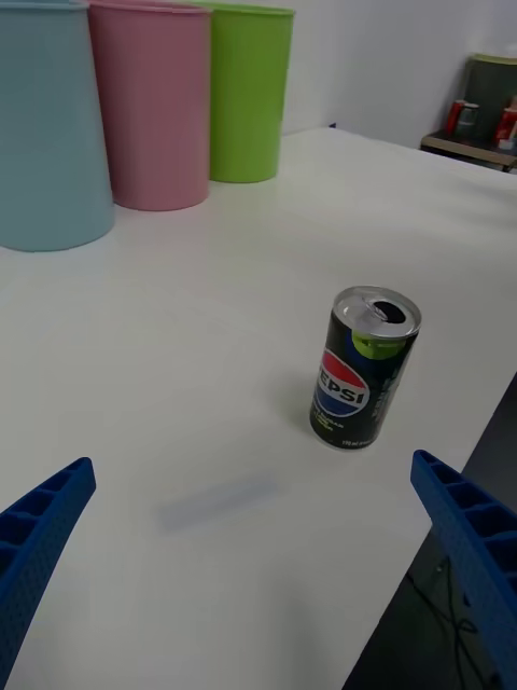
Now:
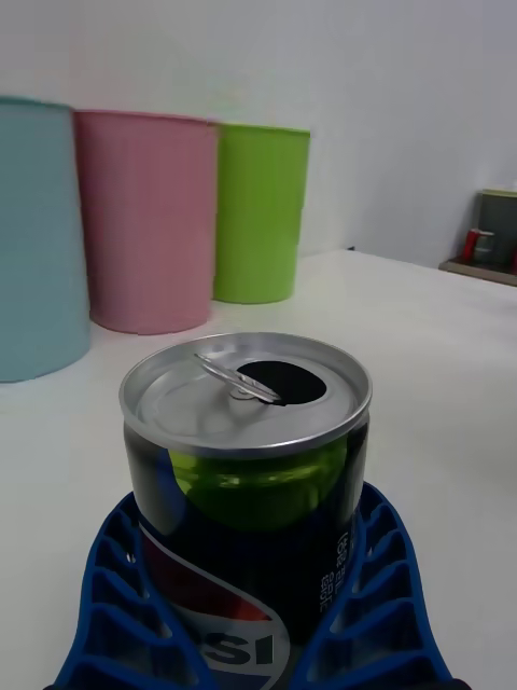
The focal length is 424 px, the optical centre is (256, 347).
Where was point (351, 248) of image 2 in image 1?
[333, 125]
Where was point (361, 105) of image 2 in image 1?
out of view
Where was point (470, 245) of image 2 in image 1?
[453, 118]
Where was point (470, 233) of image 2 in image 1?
[454, 104]
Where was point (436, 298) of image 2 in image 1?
[403, 176]
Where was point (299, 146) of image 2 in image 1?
[283, 27]
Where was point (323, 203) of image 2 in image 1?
[307, 78]
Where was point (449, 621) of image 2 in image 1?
hidden
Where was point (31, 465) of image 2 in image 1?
[102, 301]
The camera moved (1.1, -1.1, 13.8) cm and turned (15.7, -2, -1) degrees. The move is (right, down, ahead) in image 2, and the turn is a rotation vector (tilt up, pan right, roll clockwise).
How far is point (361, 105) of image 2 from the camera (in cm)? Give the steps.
In image 1: out of view, so can't triangulate
Estimated depth ≈ 82.8 cm
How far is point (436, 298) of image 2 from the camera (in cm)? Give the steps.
In image 1: (403, 176)
Lens distortion: small
Without the rotation = (403, 176) rotated by (-15.7, 2, 1) degrees = (411, 302)
Shift in x = 411 - 436 = -25 px
Pixels from centre = 411 - 256 = 155 px
Depth = (focal length × move right - pixels from centre × move ahead) / shift = (424 × 1.1 - 155 × 13.8) / (-25) = (466.4 - 2139) / (-25) = -1672.6 / (-25) = 66.9 cm
